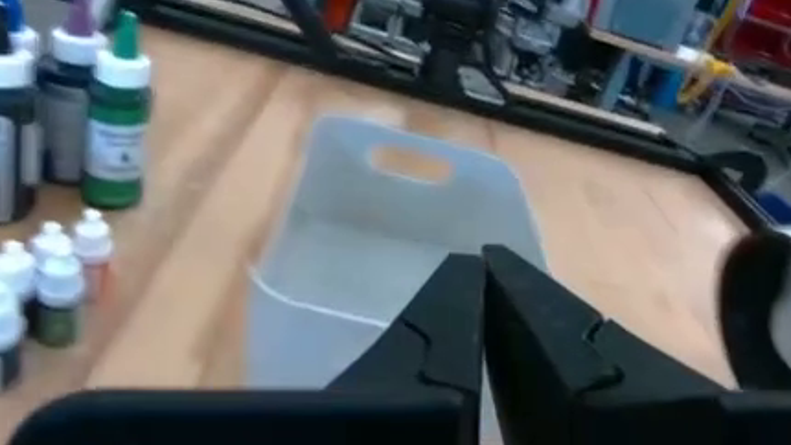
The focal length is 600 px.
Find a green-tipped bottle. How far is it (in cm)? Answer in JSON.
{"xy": [118, 91], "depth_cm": 33.4}
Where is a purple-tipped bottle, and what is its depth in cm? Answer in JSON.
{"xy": [78, 41], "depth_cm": 34.0}
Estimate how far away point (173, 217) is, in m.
0.379
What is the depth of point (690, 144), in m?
0.817
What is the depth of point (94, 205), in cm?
36.2
